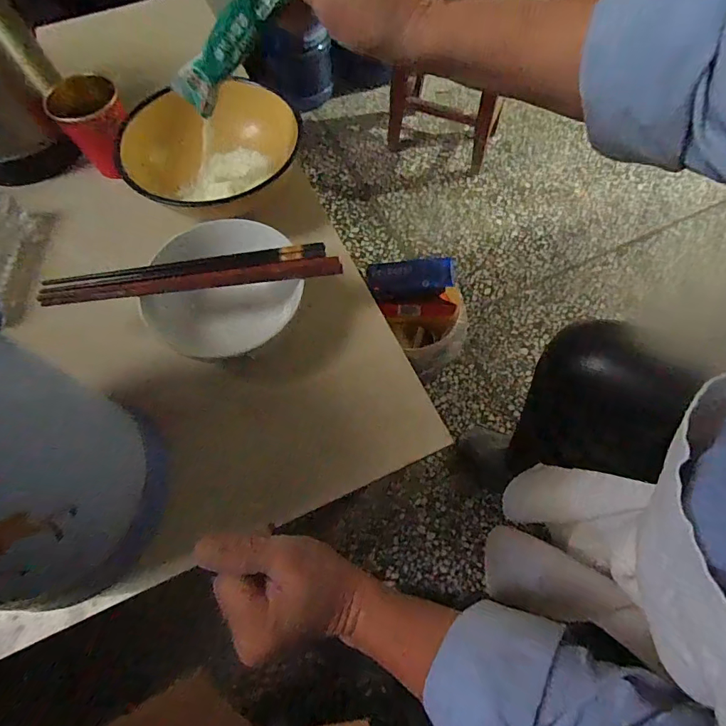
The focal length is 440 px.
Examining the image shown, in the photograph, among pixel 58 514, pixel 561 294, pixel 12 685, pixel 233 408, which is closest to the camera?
pixel 58 514

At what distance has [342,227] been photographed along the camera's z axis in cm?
109.1

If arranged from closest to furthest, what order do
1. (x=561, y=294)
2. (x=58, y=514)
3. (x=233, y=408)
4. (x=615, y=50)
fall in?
(x=615, y=50) < (x=58, y=514) < (x=233, y=408) < (x=561, y=294)

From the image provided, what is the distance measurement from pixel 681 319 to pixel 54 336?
3.628ft

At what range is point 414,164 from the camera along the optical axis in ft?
3.87

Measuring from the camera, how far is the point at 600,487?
49.6cm

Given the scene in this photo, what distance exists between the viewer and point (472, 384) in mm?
905

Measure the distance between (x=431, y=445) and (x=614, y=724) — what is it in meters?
0.20

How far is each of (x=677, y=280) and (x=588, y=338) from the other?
28.18 inches

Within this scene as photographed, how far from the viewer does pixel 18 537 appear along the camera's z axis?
291 mm

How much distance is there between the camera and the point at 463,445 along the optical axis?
827 mm

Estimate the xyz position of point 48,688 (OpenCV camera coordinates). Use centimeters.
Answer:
(-33.9, 35.1, 47.2)

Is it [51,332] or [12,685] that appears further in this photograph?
[12,685]

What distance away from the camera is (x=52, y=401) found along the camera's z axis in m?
0.34

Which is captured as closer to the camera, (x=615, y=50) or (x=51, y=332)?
(x=615, y=50)

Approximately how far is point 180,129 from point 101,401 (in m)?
0.29

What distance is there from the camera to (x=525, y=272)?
1.03 metres

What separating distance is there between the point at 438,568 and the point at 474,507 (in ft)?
0.41

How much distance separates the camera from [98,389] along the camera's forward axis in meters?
0.37

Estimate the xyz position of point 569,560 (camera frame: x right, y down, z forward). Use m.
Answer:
(0.231, 0.222, 0.491)

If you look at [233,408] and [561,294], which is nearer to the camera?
[233,408]

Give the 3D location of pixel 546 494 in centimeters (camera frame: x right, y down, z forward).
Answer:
(24.4, 17.4, 58.1)

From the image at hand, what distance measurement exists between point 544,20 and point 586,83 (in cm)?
5.4
